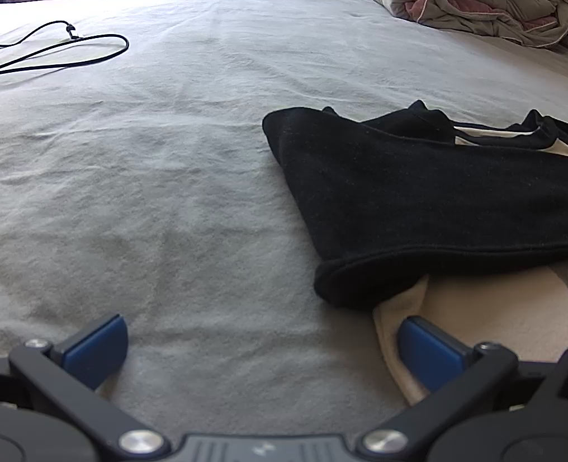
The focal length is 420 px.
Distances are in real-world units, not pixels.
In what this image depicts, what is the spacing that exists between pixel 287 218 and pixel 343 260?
54 millimetres

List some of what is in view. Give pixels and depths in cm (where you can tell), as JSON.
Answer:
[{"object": "garment", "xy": [465, 197], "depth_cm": 21.7}, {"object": "black cable", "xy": [4, 64]}, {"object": "grey bedsheet", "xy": [99, 173], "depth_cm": 22.2}]

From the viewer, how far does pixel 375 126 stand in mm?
289

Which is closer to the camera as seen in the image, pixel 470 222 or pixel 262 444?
pixel 262 444

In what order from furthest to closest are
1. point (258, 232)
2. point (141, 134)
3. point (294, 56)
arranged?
point (294, 56), point (141, 134), point (258, 232)

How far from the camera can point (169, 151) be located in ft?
0.817

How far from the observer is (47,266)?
0.161m

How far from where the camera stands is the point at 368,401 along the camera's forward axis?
0.416ft

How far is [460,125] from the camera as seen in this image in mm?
319

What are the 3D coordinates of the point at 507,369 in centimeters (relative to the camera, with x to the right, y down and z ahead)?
(5.0, 3.1, 8.0)

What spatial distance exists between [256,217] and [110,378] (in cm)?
10.6

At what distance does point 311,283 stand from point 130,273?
7.4 cm

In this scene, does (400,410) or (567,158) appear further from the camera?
(567,158)

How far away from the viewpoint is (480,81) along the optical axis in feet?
1.517

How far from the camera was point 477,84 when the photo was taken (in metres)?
0.446

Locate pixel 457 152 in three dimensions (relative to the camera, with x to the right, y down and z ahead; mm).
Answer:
(117, -52, 261)

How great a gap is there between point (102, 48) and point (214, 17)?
25.7 cm

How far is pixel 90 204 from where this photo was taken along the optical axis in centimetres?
19.9
